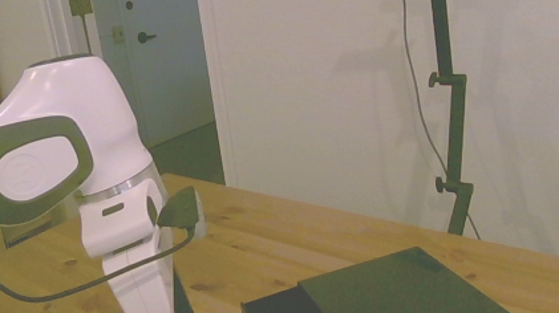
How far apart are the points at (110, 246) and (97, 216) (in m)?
0.04
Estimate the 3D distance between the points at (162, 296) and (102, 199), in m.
0.11
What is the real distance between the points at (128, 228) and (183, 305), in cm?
20.1
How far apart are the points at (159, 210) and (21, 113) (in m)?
0.16
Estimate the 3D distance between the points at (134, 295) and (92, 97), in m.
0.18
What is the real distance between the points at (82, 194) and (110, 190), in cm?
3.6
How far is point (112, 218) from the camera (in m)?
0.47
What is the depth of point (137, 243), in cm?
47.0
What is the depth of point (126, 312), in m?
0.46
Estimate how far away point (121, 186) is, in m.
0.50
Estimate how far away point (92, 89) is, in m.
0.48
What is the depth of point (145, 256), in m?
0.46
